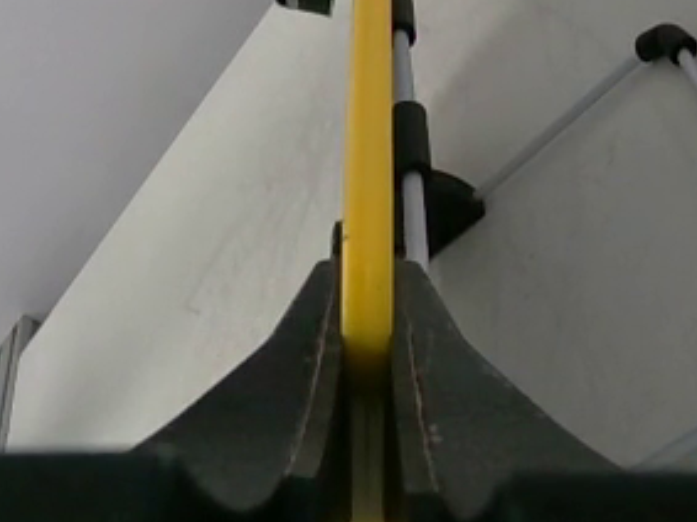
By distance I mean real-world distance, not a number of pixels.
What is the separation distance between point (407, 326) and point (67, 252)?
2.772 feet

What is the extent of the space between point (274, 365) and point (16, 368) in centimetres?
84.3

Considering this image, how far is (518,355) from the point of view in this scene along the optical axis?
331mm

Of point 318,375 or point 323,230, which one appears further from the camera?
point 323,230

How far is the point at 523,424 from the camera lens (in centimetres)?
8.5

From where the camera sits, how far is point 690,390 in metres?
0.265

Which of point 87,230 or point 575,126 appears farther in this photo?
point 87,230

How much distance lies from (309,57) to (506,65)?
0.243 metres

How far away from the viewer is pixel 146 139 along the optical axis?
0.868 metres

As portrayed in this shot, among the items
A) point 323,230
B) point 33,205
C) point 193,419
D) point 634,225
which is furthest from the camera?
point 33,205

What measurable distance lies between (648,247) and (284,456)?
248 millimetres

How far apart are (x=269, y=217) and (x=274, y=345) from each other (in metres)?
0.468

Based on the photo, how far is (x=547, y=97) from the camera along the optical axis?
0.388 meters

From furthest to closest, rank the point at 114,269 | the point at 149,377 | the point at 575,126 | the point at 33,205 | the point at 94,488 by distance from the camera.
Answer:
the point at 33,205
the point at 114,269
the point at 149,377
the point at 575,126
the point at 94,488

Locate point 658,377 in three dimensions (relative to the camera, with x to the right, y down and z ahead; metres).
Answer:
(0.089, 0.033, 0.277)

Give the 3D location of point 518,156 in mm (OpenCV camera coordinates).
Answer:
(68, -42, 380)

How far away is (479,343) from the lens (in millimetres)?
352

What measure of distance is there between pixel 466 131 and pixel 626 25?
90 mm

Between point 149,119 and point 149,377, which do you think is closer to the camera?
point 149,377

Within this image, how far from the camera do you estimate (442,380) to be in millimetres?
96

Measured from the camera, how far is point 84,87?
2.731 feet

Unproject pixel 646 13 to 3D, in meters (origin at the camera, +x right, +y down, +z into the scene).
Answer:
(0.115, -0.095, 0.359)

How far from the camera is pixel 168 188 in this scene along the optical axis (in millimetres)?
776
